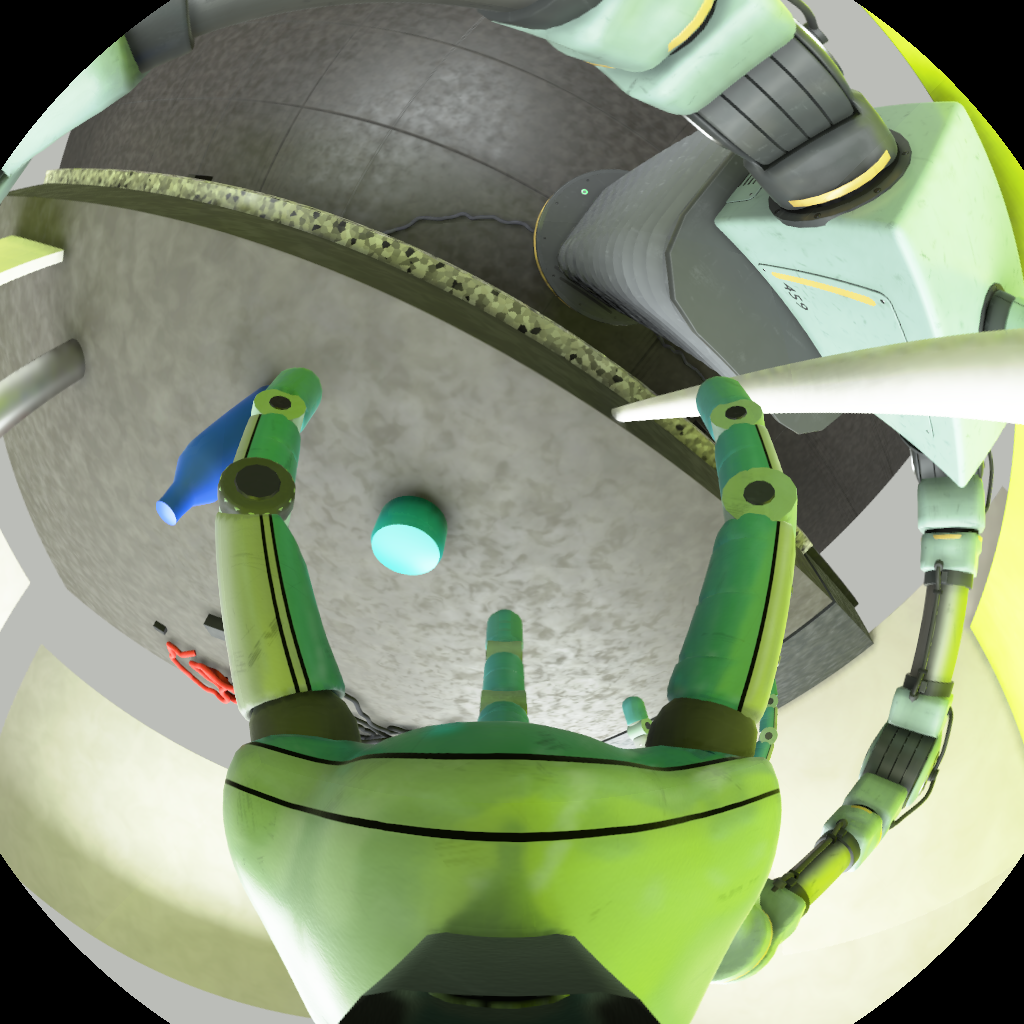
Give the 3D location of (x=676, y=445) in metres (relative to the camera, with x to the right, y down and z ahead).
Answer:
(0.289, -0.117, 0.601)

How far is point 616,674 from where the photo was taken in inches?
33.36

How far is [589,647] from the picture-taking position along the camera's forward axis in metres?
0.756

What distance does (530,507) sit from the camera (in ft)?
1.699

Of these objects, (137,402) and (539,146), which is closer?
(137,402)

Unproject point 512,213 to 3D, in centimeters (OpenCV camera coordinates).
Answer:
(0.2, -108.3, 104.3)

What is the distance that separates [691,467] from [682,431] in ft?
0.516

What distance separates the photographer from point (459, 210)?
40.56 inches

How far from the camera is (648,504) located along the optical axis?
0.515 m

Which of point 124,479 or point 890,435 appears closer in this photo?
point 124,479

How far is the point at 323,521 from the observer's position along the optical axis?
53.4cm

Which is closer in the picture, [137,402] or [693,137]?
[693,137]

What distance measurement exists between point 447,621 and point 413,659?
0.195 metres

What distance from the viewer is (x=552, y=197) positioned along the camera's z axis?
832mm

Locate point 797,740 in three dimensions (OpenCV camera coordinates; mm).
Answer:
(1341, 1073, 1139)

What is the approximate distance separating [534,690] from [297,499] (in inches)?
28.86

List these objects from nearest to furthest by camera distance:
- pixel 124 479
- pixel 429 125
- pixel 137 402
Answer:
pixel 137 402
pixel 124 479
pixel 429 125

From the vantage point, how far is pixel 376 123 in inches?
29.89

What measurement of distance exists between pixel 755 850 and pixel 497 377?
427 millimetres

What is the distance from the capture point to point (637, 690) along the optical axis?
3.026ft

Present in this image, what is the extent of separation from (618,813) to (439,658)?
841 mm

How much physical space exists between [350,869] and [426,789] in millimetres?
11

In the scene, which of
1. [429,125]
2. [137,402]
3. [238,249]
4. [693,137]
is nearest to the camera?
[238,249]
